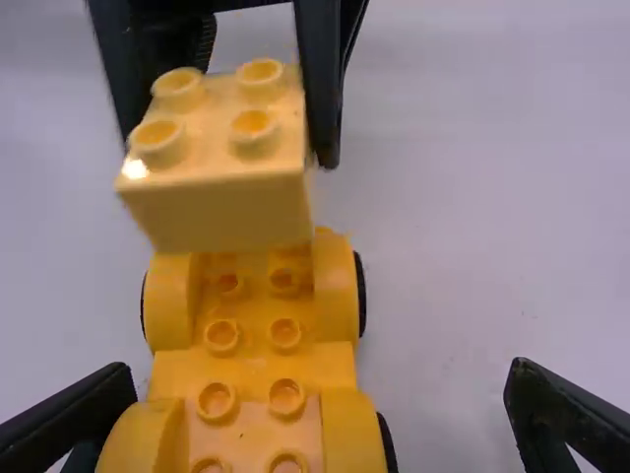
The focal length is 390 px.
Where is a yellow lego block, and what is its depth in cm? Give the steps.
Pixel: (211, 179)
Endpoints: (122, 168), (308, 149)
Size in pixels = sqrt((308 - 122)^2 + (168 - 149)^2) = 187 px
True size ≈ 3.1 cm
Depth = focal length * true size / size in pixels = 390 * 3.1 / 187 = 6.5 cm
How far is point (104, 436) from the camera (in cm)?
8.3
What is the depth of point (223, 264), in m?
0.115
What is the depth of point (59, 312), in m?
0.130
